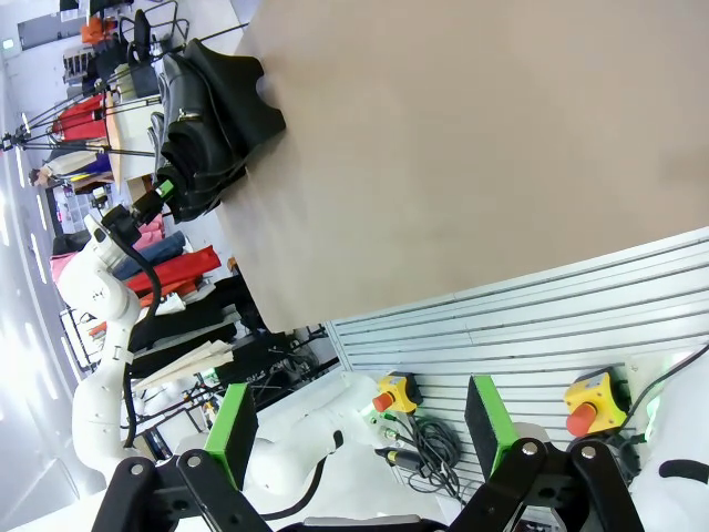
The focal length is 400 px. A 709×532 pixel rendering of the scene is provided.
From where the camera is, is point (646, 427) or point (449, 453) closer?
point (646, 427)

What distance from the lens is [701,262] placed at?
350mm

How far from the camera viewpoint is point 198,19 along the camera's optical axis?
2598 mm

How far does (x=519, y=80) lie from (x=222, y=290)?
6.794 feet

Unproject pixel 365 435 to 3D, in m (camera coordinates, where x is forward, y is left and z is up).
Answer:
(0.953, -0.026, -0.404)

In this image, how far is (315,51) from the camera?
549mm

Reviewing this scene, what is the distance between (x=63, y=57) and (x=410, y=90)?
557.8cm

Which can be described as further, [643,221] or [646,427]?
[646,427]

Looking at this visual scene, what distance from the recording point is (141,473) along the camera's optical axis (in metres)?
0.094

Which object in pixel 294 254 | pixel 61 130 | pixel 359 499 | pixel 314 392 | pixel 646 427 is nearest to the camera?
pixel 646 427

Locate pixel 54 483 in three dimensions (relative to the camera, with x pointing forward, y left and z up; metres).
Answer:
(2.736, 2.925, -2.053)

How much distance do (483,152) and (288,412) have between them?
112.0 cm

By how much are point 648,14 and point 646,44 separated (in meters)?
0.028

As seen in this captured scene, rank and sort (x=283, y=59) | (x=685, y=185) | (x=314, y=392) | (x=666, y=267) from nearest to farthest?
1. (x=685, y=185)
2. (x=666, y=267)
3. (x=283, y=59)
4. (x=314, y=392)

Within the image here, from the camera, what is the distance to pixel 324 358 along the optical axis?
308.4cm

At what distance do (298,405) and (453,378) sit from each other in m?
0.679

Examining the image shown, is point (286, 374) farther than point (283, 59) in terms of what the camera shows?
Yes

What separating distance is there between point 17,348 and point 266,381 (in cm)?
286.7

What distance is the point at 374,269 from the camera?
0.638 meters

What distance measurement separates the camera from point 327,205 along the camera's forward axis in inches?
26.63

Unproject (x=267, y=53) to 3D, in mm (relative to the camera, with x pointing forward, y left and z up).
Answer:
(642, 157, 396)

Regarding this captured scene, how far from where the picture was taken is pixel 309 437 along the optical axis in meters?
0.904

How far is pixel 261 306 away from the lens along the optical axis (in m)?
1.090
